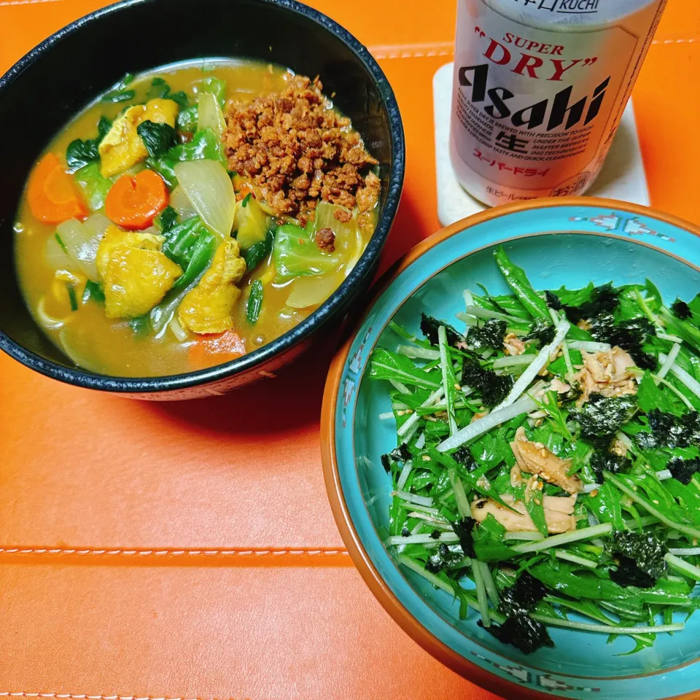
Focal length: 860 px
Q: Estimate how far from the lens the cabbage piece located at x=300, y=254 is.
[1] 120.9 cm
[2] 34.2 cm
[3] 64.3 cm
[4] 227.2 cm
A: [2]
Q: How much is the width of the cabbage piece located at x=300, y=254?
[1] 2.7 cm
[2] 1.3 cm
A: [1]
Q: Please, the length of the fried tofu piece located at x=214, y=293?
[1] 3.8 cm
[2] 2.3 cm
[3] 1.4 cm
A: [1]
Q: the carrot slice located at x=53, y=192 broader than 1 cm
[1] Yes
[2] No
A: [1]
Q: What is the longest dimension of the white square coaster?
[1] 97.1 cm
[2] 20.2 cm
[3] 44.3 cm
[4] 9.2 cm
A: [4]
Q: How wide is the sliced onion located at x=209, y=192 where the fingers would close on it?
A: 1.8 cm
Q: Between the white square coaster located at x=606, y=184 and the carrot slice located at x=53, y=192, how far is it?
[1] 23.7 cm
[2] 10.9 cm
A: [1]
